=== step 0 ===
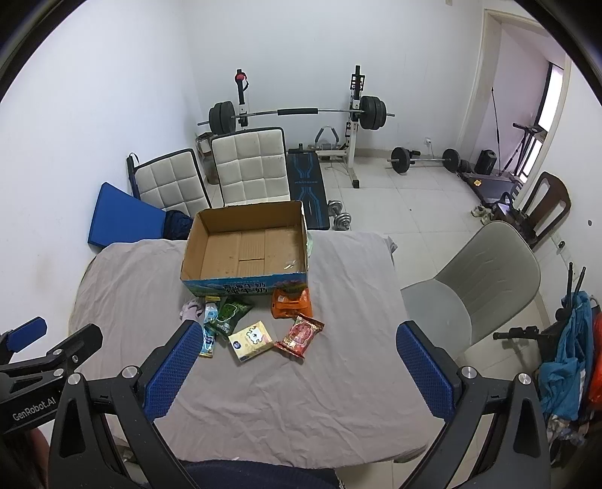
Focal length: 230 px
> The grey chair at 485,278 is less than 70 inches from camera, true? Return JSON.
{"answer": true}
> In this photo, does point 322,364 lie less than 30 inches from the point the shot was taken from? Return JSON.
{"answer": true}
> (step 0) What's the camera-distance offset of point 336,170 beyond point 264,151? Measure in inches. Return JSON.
{"answer_in": 41.4}
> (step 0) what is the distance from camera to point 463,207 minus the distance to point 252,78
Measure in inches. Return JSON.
{"answer_in": 11.6}
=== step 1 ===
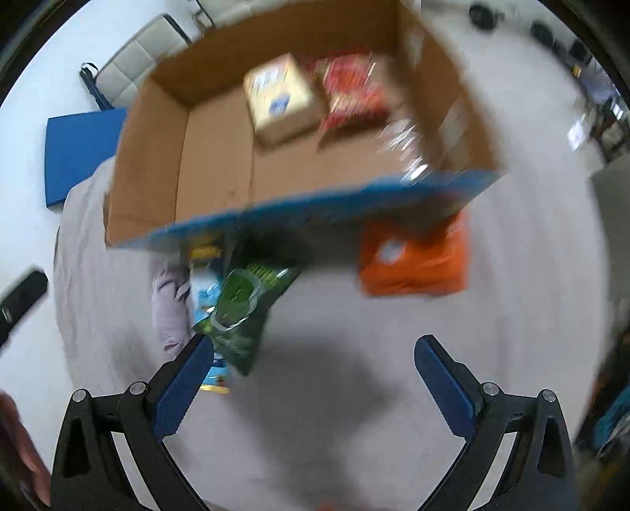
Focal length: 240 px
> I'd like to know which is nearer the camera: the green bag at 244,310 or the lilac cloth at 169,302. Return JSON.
{"answer": "green bag"}
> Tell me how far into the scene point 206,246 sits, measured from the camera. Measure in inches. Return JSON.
{"answer_in": 9.7}
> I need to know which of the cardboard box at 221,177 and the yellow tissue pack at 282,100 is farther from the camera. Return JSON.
{"answer": "cardboard box"}
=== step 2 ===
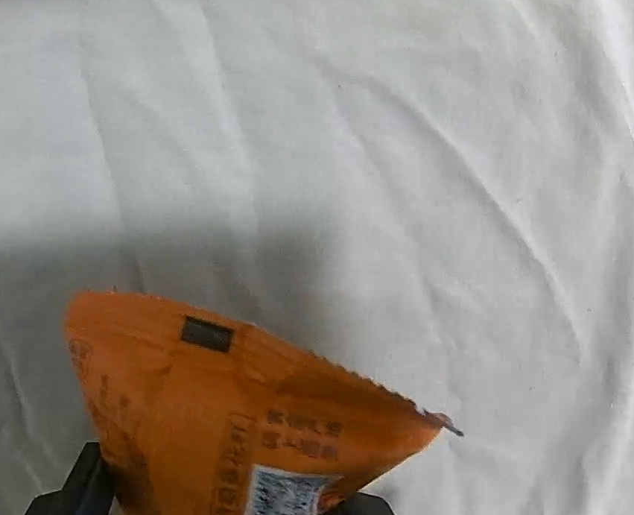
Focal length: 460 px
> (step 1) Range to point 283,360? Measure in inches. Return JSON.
{"answer_in": 9.2}
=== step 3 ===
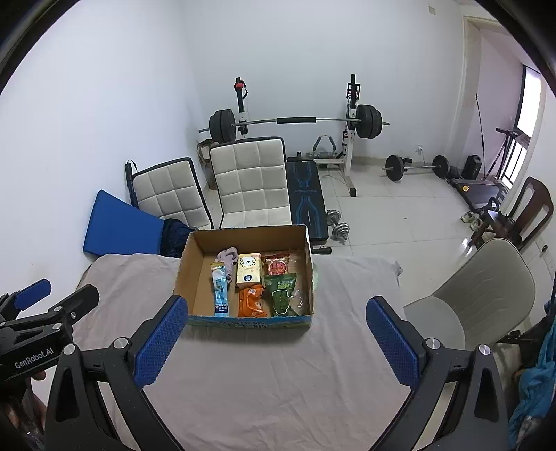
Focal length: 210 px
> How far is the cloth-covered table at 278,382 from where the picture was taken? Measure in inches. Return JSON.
{"answer_in": 16.0}
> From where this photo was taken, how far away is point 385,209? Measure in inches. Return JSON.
{"answer_in": 67.7}
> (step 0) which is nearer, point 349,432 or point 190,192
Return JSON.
{"answer": "point 349,432"}
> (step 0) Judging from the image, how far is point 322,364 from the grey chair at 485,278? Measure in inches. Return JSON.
{"answer_in": 29.8}
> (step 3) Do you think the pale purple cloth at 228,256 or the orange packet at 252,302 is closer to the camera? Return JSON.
{"answer": "orange packet"}
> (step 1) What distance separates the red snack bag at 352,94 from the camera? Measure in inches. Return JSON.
{"answer_in": 7.4}
